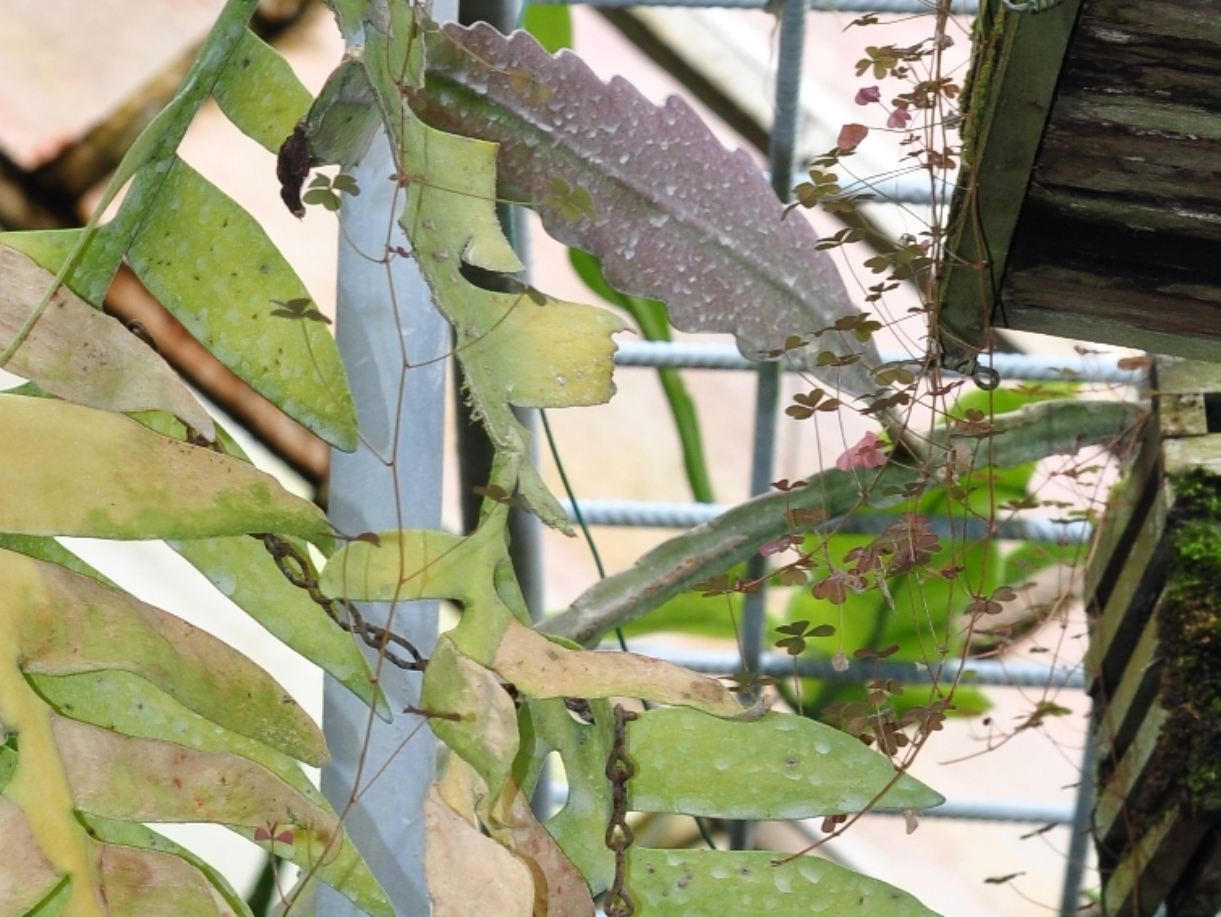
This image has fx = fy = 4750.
which is deeper the purple-tinged leaf located at (643, 193) or pixel (1216, 716)
Pixel (1216, 716)

Tell me the distance between the camera and pixel (94, 820).
~1.48 m

Looking at this photo, what's the depth of pixel (1189, 59)?
~1.47 m

Could you check if pixel (386, 368) is closer to the camera than 3 m? Return a boolean.
True

